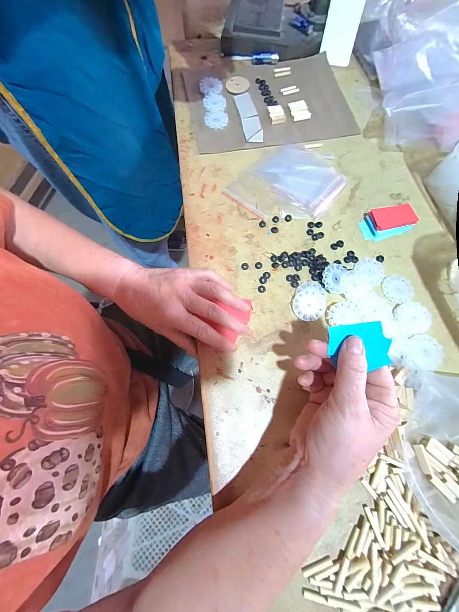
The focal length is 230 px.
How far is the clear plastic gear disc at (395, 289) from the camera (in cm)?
31.3
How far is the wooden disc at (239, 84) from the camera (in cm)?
42.3
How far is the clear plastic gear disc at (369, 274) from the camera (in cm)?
32.0
